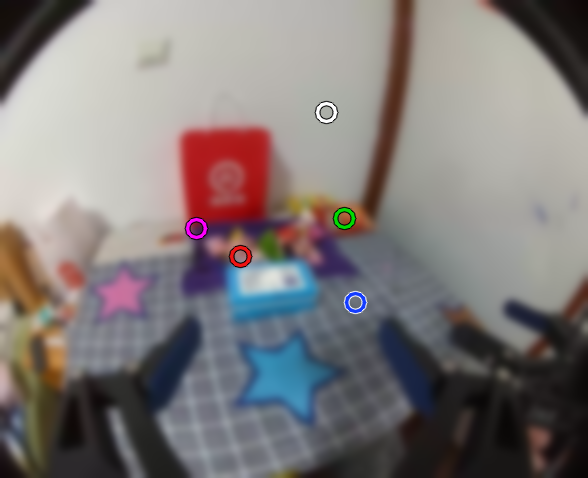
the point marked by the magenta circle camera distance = 53.9 cm
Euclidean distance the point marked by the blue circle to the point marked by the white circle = 58.3 cm
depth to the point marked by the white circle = 61.7 cm
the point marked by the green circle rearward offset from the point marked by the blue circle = 20.6 cm
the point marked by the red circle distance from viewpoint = 46.5 cm
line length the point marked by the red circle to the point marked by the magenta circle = 16.8 cm
